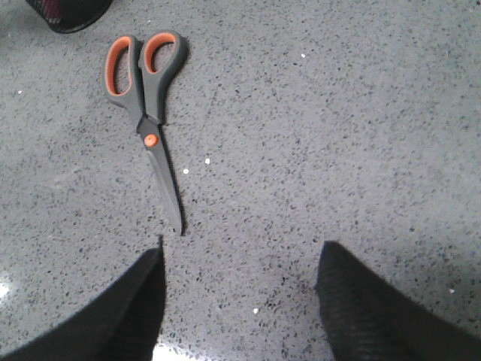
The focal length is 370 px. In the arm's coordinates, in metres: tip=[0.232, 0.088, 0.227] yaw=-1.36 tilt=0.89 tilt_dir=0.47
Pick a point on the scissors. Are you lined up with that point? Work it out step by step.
Scissors: at (146, 113)
Going straight down, the gripper lands at: (305, 315)
Error right in the image ≈ -0.107 m
Error up in the image ≈ 0.158 m
Image right, in the arm's axes = (cos(yaw), sin(yaw)) = (cos(-1.36), sin(-1.36)) = (0.209, -0.978)
Image up, in the arm's axes = (-sin(yaw), cos(yaw)) = (0.978, 0.209)
Move = error right × image right + error up × image up = -0.107 × (0.209, -0.978) + 0.158 × (0.978, 0.209) = (0.132, 0.138) m
Goal = tip + move = (0.232, 0.088) + (0.132, 0.138) = (0.364, 0.226) m
Length of the move = √(0.132² + 0.138²) = 0.191 m
Lined up (within 0.02 m)? 0.191 ≥ 0.02, so no
